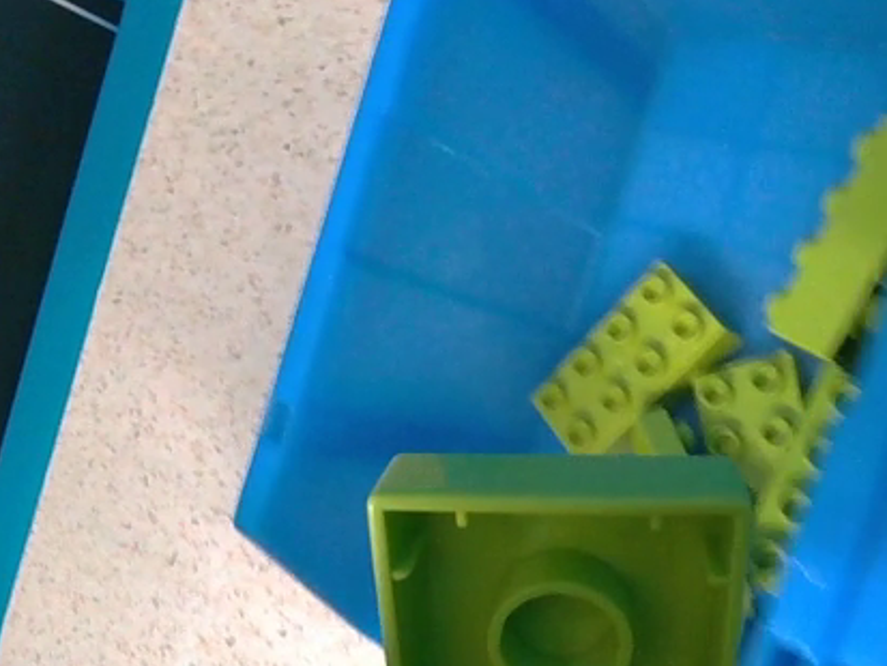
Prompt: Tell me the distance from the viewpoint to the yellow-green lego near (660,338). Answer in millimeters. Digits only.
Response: 261

